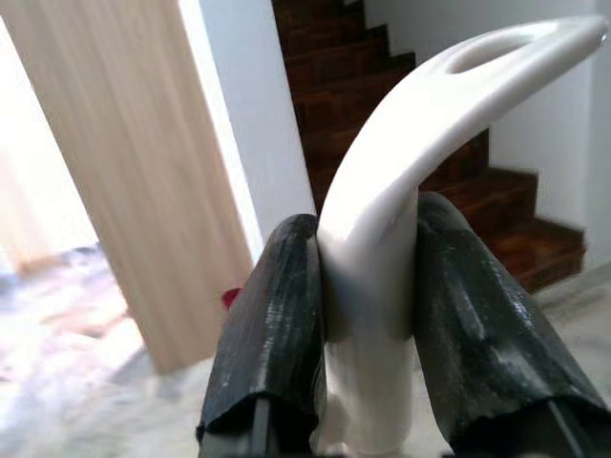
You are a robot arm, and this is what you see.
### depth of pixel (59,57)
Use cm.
103.6

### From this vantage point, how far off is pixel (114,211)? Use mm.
1191

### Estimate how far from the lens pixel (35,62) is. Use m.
1.023

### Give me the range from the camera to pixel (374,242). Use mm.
68

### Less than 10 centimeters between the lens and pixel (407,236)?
Yes

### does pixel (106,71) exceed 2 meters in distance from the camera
No

